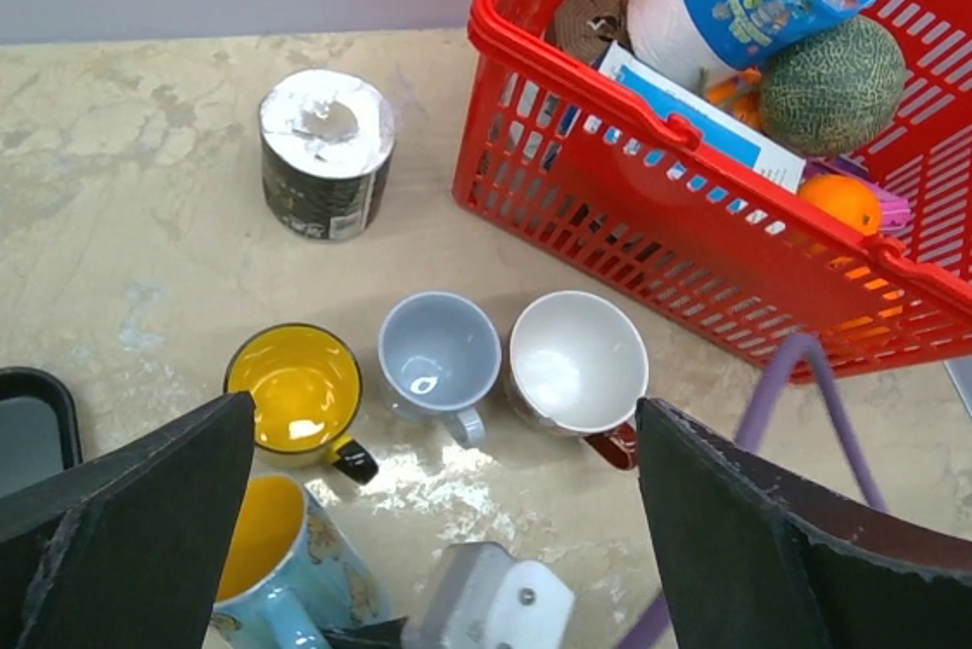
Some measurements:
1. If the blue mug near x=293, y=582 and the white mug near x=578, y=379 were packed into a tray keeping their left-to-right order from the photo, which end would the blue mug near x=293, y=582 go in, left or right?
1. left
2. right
1
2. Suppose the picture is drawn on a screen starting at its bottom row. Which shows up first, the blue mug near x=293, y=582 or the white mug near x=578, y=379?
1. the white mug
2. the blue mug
2
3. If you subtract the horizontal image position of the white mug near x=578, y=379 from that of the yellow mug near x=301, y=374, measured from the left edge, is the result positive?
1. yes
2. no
2
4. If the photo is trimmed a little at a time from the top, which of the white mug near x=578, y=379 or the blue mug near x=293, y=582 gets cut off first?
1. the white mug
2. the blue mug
1
